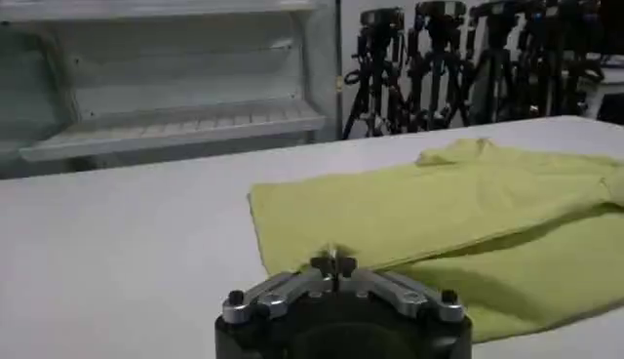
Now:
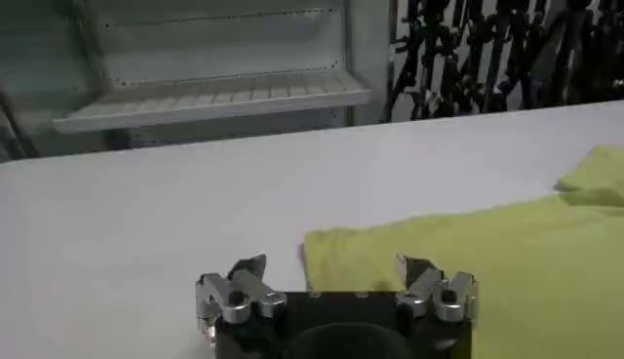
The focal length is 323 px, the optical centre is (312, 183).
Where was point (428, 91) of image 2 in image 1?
[378, 117]
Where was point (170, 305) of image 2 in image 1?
[137, 278]
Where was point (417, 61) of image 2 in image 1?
[368, 91]
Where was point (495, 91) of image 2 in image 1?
[437, 116]
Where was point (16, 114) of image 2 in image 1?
out of view
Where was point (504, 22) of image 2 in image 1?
[439, 58]
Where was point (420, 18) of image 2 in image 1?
[368, 54]
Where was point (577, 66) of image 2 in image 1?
[503, 95]
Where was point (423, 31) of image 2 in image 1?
[371, 65]
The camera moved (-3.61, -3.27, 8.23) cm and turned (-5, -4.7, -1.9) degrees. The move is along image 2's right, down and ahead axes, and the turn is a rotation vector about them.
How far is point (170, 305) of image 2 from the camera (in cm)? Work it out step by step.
Match in image 1: (137, 278)
Lens distortion: small
Without the rotation = (137, 278) rotated by (5, 4.7, 1.9) degrees = (171, 240)
Shift in y = 240 − 305 = -65 px
Pixels from centre = 240 − 183 = 57 px
Depth = (focal length × move down − pixels from centre × move ahead) / shift = (323 × (-3.27) − 57 × 8.23) / (-65) = (-1056.21 − 469.11) / (-65) = -1525.32 / (-65) = 23.5 cm
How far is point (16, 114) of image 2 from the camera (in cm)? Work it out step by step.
Match in image 1: out of view, so can't triangulate
Depth by eye ≈ 77.7 cm
